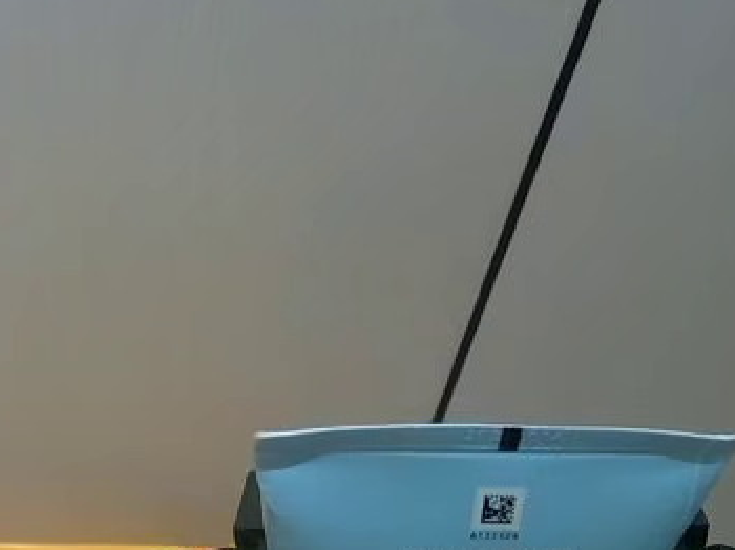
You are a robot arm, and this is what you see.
Estimate the distance between the camera and the point at column 410, row 479. Measure in inches. 5.0 inches
How far into the scene is the point at column 223, row 36, counting from the camera in inches? 8.7 inches
Is the point at column 89, row 24 more than 10 inches from where the picture was taken? no
Camera distance of the point at column 164, row 370 in inches? 11.1 inches
From the camera's point of view, is the point at column 727, row 504 or the point at column 370, row 284 farther away? the point at column 727, row 504
what depth is the point at column 528, row 278 at
Measure in inches. 10.5 inches
